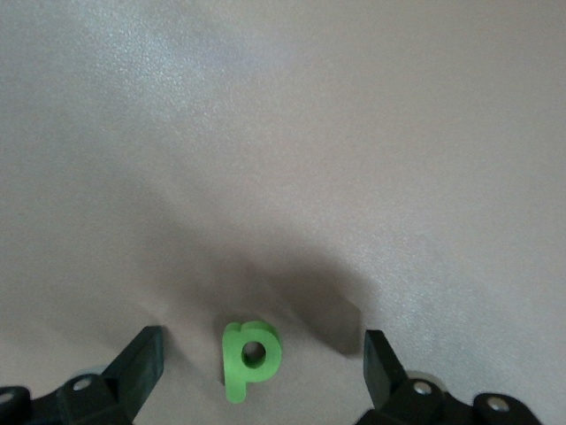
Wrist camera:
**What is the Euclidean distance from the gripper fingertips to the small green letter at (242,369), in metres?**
0.020 m in a straight line.

